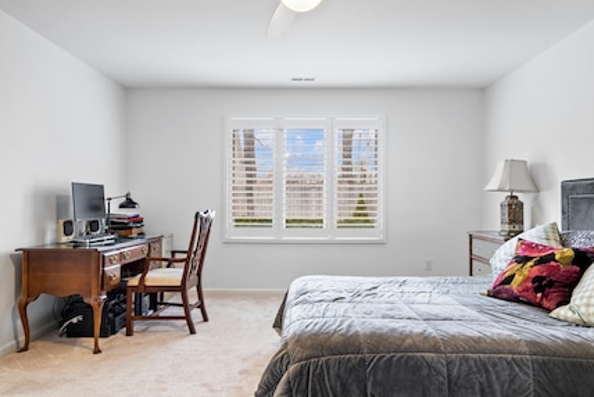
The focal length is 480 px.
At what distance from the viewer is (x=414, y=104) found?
565 centimetres

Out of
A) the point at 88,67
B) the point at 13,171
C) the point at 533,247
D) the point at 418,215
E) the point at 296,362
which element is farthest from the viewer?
the point at 418,215

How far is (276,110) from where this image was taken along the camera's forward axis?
18.7 ft

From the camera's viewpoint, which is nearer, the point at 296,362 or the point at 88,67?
the point at 296,362

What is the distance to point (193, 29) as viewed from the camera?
3.75 meters

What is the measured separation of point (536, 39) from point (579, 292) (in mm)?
2450

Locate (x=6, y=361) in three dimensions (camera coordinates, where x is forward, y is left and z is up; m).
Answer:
(3.35, 2.00, -1.12)

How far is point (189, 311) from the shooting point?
4005 mm

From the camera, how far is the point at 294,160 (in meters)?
5.70

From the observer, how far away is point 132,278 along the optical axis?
4.19 metres

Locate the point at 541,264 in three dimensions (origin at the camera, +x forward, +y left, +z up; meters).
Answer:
(2.65, -1.37, -0.37)

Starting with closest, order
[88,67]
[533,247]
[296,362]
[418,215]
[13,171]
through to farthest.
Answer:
[296,362] < [533,247] < [13,171] < [88,67] < [418,215]

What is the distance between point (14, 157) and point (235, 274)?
2.74 meters

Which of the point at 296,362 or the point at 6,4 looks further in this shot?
the point at 6,4

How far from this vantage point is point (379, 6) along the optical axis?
330 cm

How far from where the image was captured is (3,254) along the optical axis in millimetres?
3515

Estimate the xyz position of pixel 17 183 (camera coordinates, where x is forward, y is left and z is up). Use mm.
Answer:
(3681, 2107, 109)

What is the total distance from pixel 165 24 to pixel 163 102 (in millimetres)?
2173

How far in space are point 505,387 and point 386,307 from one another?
75 centimetres

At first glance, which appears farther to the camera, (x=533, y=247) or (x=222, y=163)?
(x=222, y=163)

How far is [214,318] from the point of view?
14.7ft

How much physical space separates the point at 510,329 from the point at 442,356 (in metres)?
0.38

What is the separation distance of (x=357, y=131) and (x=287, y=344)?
402 cm
